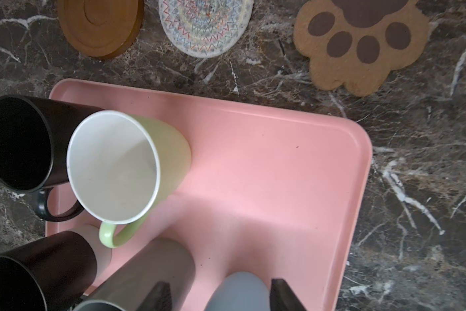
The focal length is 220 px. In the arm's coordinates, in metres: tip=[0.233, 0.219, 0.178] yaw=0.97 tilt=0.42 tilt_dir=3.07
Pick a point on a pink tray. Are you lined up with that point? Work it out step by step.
Pink tray: at (260, 211)
Going straight down, the gripper lands at: (253, 197)
Error right in the picture ≈ 0.008 m
Error up in the picture ≈ -0.015 m
Picture right, in the arm's axes = (cos(yaw), sin(yaw)) = (cos(0.97), sin(0.97)) = (0.565, 0.825)
Picture up, in the arm's axes = (-sin(yaw), cos(yaw)) = (-0.825, 0.565)
Move = error right × picture right + error up × picture up = 0.008 × (0.565, 0.825) + (-0.015) × (-0.825, 0.565) = (0.017, -0.002) m
Goal = tip + move = (0.233, 0.219) + (0.017, -0.002) = (0.250, 0.217) m
Length of the move = √(0.017² + (-0.002)²) = 0.017 m
Lined up (within 0.02 m)? 0.017 < 0.02, so yes
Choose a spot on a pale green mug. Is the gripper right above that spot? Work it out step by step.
Pale green mug: at (118, 151)
Going straight down, the gripper lands at: (253, 197)
Error right in the picture ≈ -0.126 m
Error up in the picture ≈ 0.049 m
Picture right, in the arm's axes = (cos(yaw), sin(yaw)) = (cos(0.97), sin(0.97)) = (0.565, 0.825)
Picture up, in the arm's axes = (-sin(yaw), cos(yaw)) = (-0.825, 0.565)
Move = error right × picture right + error up × picture up = -0.126 × (0.565, 0.825) + 0.049 × (-0.825, 0.565) = (-0.112, -0.076) m
Goal = tip + move = (0.233, 0.219) + (-0.112, -0.076) = (0.121, 0.143) m
Length of the move = √((-0.112)² + (-0.076)²) = 0.135 m
Lined up (within 0.02 m)? 0.135 ≥ 0.02, so no
